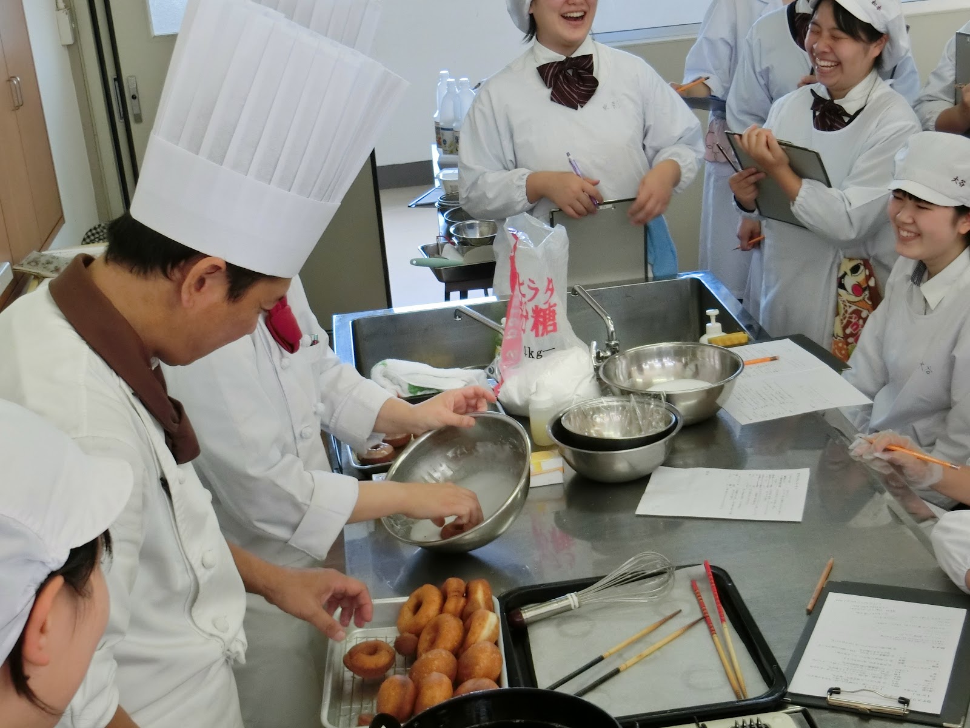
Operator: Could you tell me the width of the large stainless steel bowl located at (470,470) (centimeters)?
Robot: Approximately 27.6cm.
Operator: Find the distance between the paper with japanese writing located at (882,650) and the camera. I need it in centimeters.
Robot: 187.5cm from the camera.
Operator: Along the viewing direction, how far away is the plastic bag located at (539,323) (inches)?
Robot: Close to 101.2in.
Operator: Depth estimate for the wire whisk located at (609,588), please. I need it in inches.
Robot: 79.4in.
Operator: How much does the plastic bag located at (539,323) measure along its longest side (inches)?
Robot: It comes to about 13.2in.
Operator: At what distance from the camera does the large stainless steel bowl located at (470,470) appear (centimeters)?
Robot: Somewhere near 233.7cm.
